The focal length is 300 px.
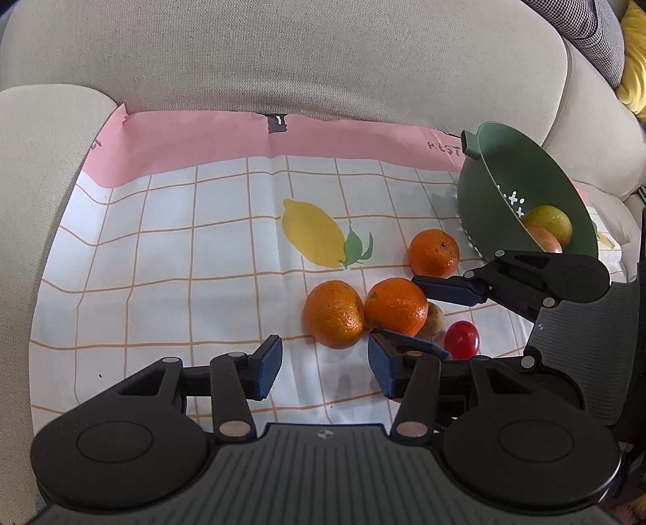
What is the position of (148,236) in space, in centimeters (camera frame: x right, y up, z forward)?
(-14.5, 2.7, 21.6)

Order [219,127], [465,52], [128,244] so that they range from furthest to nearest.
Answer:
[465,52], [219,127], [128,244]

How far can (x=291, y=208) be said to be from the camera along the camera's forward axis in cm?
25.1

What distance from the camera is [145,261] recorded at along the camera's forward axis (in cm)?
20.5

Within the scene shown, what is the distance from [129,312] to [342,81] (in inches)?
13.74

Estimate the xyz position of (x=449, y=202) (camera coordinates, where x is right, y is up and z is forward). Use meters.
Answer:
(0.137, 0.074, 0.309)

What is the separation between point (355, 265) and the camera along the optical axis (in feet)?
0.802

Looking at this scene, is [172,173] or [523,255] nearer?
[523,255]

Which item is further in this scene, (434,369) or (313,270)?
(313,270)

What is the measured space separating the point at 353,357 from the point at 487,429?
0.164 metres

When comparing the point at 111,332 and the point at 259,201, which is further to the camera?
the point at 259,201

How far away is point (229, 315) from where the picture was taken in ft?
0.660

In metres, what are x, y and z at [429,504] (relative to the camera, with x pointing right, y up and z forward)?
(0.018, -0.040, 0.038)

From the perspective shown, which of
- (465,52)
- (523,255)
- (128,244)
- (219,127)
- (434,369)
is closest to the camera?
(434,369)

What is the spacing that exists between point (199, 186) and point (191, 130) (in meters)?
0.093

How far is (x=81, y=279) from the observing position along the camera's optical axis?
0.606ft

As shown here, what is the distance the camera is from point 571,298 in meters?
0.123

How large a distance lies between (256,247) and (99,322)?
5.33 inches

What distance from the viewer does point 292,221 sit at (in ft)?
0.806

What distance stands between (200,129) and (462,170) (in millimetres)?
282

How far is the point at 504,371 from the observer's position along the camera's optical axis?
81mm

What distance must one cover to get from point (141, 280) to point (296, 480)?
0.669 feet

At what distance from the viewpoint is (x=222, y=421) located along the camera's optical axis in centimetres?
6.2
